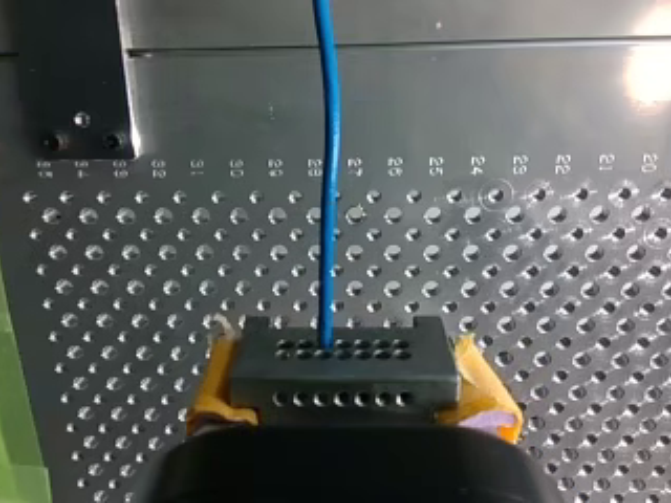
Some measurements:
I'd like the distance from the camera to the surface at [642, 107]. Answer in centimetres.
29.7 cm
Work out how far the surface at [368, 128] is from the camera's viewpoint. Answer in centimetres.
30.8 cm
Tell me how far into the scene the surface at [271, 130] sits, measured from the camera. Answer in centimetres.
31.2 cm
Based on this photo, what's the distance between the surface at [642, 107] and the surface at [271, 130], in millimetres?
175 mm
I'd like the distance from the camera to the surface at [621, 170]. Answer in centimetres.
30.6 cm
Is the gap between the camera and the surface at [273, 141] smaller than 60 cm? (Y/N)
Y
